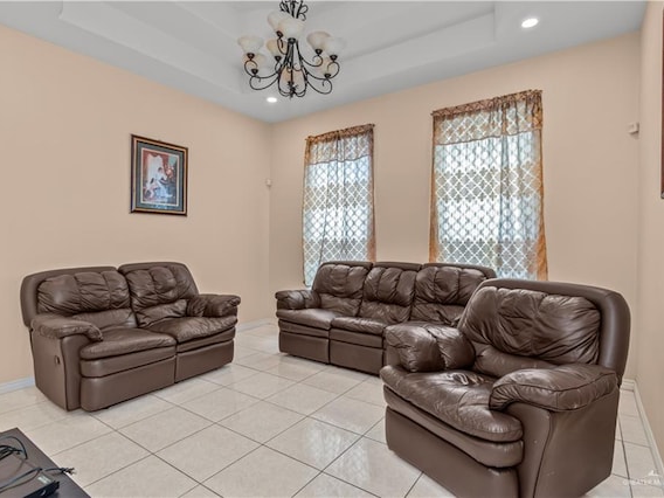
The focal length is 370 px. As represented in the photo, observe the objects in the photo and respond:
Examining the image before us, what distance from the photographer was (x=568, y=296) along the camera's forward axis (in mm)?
2157

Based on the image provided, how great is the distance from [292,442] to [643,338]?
268cm

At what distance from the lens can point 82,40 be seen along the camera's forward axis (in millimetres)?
3170

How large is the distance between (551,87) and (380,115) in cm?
176

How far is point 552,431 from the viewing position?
5.11 ft

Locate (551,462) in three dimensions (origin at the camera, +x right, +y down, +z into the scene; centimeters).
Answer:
(91, 89, 158)

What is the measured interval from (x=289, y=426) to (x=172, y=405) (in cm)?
97

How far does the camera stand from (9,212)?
298cm

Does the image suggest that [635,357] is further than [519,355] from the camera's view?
Yes

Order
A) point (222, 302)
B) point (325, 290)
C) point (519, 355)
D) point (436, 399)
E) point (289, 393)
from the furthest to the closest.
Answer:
point (325, 290) > point (222, 302) > point (289, 393) > point (519, 355) > point (436, 399)

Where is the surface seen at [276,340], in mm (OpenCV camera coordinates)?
(-708, 1158, 4652)

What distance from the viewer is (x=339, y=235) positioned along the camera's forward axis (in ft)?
15.8

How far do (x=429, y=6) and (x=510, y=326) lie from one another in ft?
9.23

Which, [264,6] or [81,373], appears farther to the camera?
[264,6]

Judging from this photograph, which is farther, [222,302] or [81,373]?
[222,302]

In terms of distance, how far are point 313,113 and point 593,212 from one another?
135 inches

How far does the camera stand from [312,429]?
2461 millimetres

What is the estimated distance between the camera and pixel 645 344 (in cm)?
275

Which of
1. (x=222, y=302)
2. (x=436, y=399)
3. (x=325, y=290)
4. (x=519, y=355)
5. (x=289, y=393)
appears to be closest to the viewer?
(x=436, y=399)

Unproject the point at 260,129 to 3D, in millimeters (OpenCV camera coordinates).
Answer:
(-1062, -1754, 5391)

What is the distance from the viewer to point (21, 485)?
124 centimetres

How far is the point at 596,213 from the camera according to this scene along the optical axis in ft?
10.9

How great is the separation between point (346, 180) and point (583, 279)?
271 centimetres
